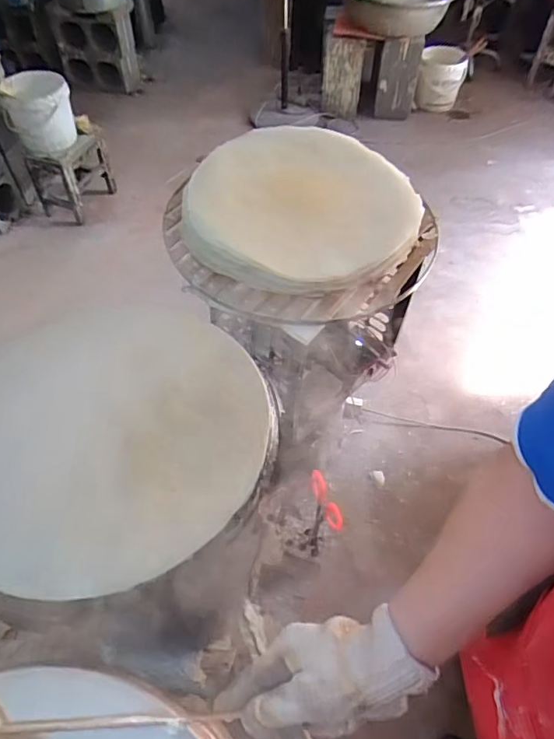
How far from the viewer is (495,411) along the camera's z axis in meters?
1.74

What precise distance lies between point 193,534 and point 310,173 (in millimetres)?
656

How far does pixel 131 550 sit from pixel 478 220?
244.3cm

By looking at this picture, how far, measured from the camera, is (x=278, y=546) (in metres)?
0.88

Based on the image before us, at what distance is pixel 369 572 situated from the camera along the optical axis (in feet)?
4.48

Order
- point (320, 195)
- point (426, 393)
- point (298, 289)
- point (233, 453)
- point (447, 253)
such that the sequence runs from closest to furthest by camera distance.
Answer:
point (233, 453) < point (298, 289) < point (320, 195) < point (426, 393) < point (447, 253)

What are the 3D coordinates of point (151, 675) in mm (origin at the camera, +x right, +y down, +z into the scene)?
(-218, 532, 902)

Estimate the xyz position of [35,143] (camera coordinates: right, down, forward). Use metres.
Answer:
(-0.947, -0.887, 2.029)

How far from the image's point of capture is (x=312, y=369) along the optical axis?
119.1cm

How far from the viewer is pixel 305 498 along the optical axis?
144.7 cm

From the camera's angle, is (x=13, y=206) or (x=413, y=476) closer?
(x=413, y=476)

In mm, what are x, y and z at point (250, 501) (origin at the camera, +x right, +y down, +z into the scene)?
(-29, 142, 560)

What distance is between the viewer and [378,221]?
88.1cm

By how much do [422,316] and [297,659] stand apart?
1734 mm

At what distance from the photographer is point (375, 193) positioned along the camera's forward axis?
91.1cm

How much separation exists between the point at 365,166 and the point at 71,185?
5.690ft

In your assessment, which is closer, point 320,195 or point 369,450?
point 320,195

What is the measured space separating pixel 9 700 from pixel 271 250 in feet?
2.18

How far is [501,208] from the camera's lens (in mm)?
2622

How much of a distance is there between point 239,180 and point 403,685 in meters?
0.78

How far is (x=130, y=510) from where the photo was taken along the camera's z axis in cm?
52.8

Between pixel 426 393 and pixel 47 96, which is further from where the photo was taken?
pixel 47 96

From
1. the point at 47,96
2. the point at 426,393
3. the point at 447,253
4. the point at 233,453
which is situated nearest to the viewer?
the point at 233,453
